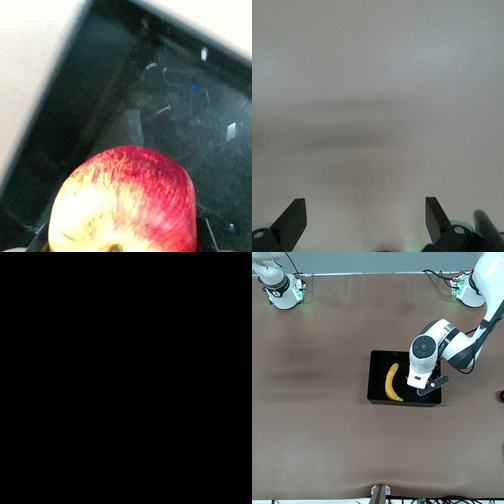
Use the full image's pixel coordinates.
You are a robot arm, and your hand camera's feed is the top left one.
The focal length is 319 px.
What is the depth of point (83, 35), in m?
0.18
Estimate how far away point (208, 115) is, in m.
0.25
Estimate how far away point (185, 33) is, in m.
0.18
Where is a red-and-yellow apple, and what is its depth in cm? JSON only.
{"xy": [121, 230], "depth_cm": 12.2}
